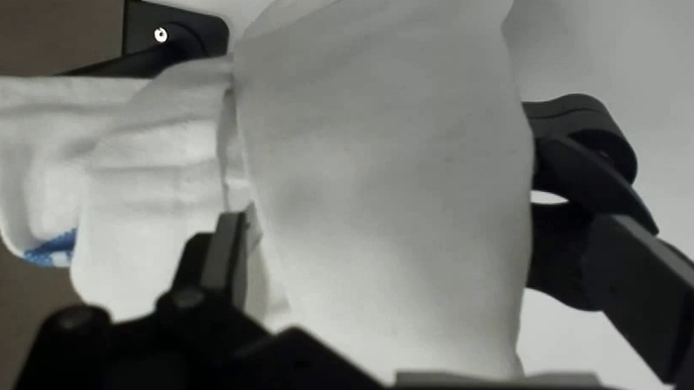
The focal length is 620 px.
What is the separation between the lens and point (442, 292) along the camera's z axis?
17.5cm

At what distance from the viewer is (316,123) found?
0.196m

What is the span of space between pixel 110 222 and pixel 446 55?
12.3cm

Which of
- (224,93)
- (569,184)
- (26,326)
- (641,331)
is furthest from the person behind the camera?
(26,326)

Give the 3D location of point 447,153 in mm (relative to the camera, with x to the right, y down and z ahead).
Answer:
(29, -12, 187)

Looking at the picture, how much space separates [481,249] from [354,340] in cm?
4.4

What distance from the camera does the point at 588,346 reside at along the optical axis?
1.559ft

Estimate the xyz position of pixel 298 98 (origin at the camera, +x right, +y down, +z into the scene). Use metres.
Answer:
(-0.016, -0.032, 0.206)

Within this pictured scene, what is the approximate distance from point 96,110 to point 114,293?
7.3cm

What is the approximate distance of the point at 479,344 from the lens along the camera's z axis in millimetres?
173

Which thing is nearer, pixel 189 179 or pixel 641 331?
pixel 641 331

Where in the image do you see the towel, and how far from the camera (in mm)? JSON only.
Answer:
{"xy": [389, 138], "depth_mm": 190}

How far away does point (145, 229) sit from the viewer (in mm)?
190

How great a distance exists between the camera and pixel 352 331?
0.179 meters

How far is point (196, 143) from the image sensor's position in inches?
7.76

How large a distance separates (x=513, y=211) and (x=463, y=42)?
6.9cm

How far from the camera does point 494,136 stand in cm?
18.8

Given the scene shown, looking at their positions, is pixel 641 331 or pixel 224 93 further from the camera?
pixel 224 93
